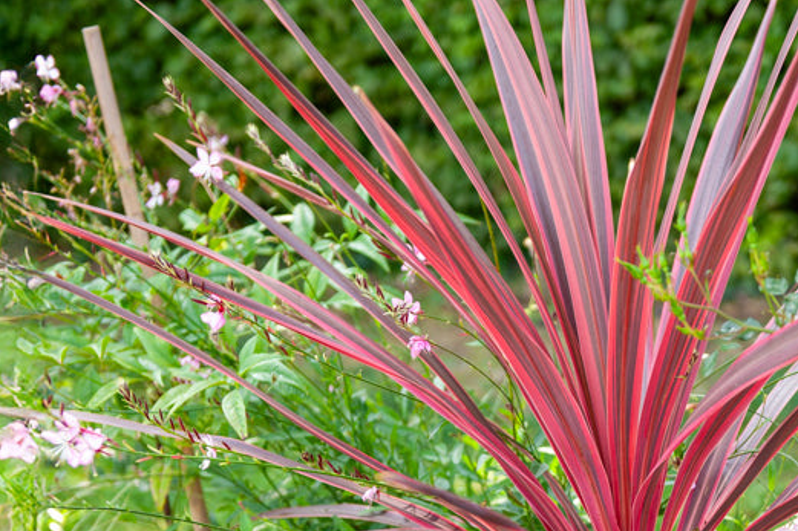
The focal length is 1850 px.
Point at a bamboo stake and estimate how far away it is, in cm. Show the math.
Location: (114, 130)
Edges: (89, 26), (141, 247)
Size in pixels = sqrt((141 - 89)**2 + (247 - 26)**2) = 227 px
True size ~ 27.7 cm
Distance from the camera = focal length * true size / size in pixels = 1850 * 27.7 / 227 = 225.7 cm
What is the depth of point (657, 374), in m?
1.72
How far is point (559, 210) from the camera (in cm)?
177.4
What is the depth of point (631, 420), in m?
1.76
